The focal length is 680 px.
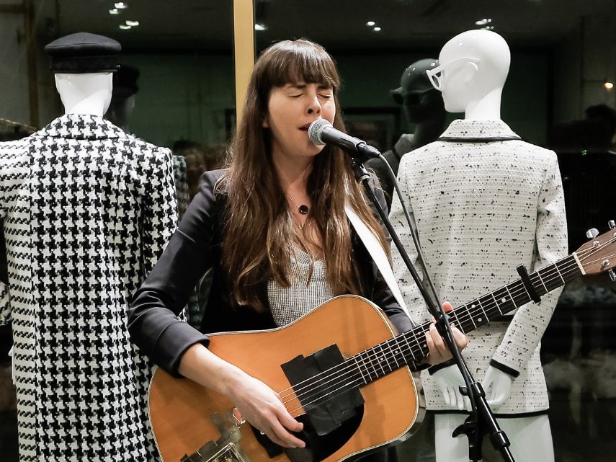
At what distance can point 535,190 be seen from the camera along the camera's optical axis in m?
2.03

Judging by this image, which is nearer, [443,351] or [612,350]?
[443,351]

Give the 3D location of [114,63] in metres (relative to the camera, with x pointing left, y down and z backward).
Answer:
(0.56, -0.48, -1.96)

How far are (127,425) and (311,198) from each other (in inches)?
32.2

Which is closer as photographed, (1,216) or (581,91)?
(1,216)

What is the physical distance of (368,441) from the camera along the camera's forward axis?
1509mm

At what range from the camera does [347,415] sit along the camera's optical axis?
59.7 inches

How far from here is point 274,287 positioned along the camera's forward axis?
1.54m

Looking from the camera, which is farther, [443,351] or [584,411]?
[584,411]

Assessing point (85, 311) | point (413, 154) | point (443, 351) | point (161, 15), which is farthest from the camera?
point (161, 15)

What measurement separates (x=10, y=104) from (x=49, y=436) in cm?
157

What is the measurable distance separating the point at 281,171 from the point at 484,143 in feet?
2.60

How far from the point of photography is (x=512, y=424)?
209 centimetres

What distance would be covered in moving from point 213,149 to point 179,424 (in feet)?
5.11

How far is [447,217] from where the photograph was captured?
6.92ft

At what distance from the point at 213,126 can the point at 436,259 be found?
1.21m

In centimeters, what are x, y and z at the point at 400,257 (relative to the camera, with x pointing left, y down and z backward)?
(-30, 9, -221)

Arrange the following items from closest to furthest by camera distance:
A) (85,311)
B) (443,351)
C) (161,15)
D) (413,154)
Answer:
(443,351), (85,311), (413,154), (161,15)

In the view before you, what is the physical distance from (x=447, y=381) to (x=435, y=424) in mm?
165

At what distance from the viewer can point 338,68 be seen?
2857mm

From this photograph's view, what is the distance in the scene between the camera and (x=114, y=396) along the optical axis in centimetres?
182

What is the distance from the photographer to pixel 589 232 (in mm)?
1557

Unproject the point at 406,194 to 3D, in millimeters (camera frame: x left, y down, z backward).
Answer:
(-318, -116, -2186)
